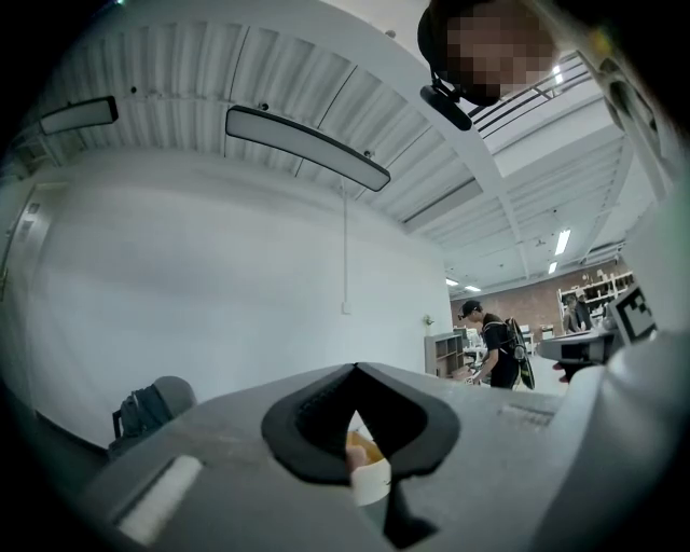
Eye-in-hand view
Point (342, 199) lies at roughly 1701 mm from the camera.
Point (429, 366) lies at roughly 1674 mm from the camera.
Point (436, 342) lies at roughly 1755 mm from the camera.
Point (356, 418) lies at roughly 585 mm from the camera.
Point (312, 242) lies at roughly 1355 mm from the camera.
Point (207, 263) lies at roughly 877 mm from the camera.
